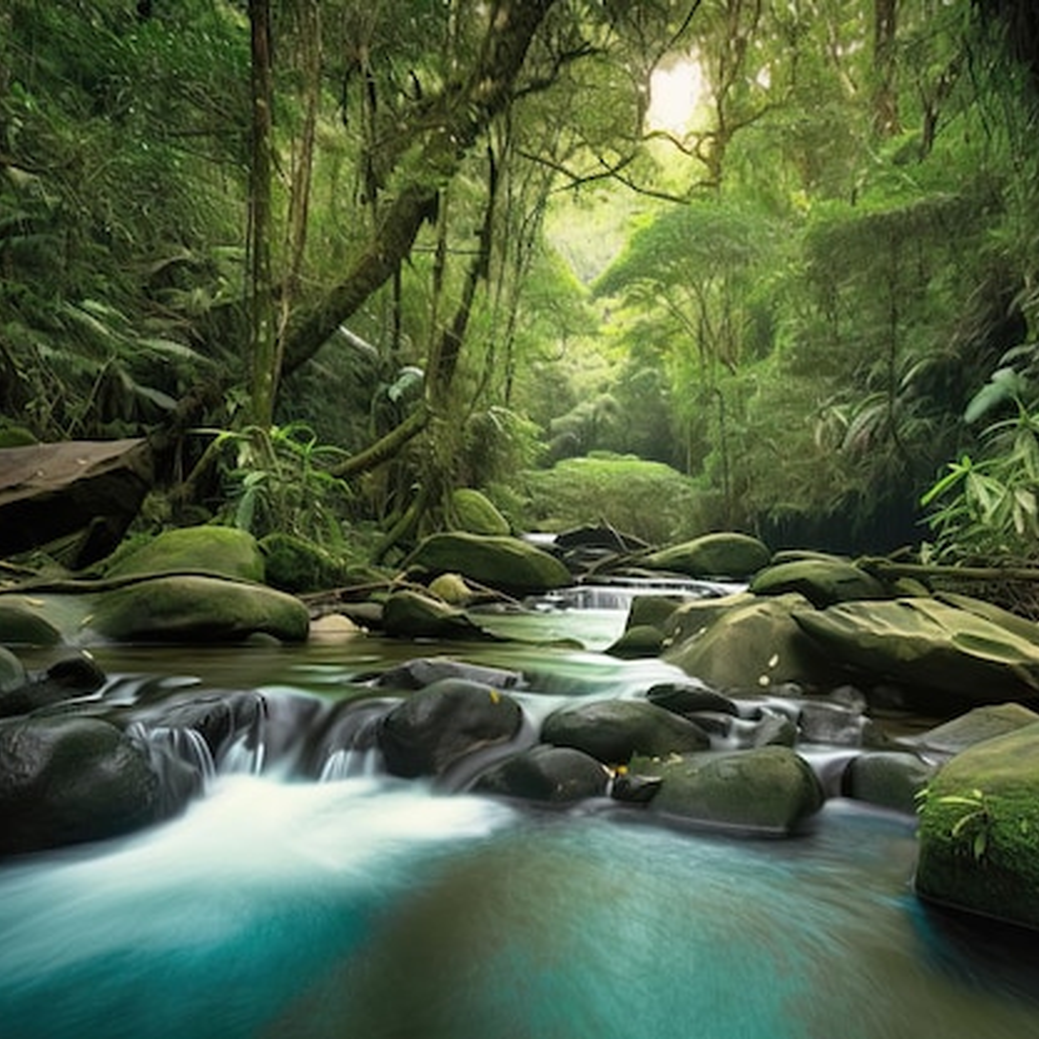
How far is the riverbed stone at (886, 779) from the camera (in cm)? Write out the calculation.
Endpoints: (844, 768), (924, 786)
Physical span ~ 32.6 cm
Span in pixels = sqrt((924 - 844)**2 + (786 - 768)**2) = 82 px
Focal length ~ 770 px
Depth = focal length * physical span / span in pixels = 770 * 32.6 / 82 = 306.1 cm
